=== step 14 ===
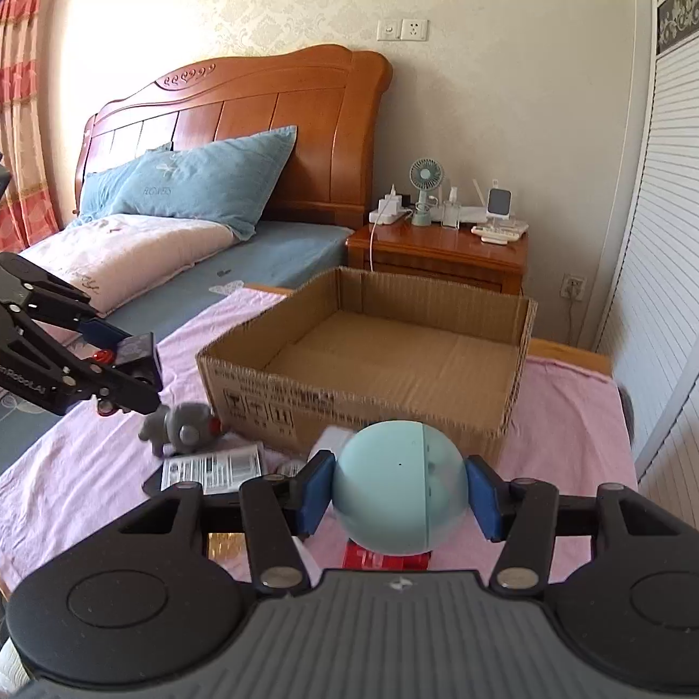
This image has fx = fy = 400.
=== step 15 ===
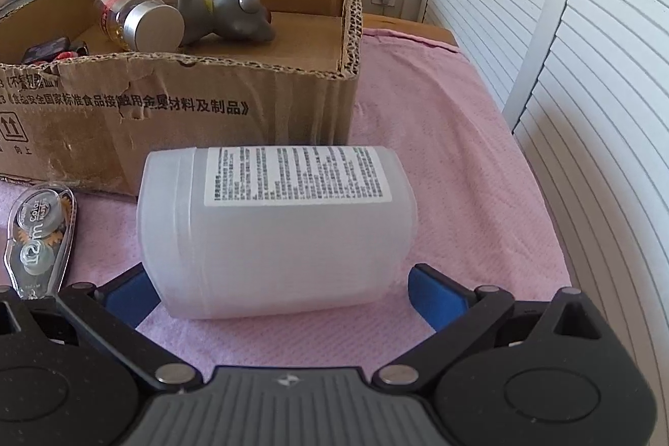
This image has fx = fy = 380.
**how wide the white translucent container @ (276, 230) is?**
Around 0.056 meters.

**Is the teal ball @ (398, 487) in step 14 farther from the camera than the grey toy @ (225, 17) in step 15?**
No.

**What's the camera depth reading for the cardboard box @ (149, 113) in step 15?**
Around 0.138 meters.

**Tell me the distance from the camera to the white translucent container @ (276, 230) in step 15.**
Around 0.105 meters.

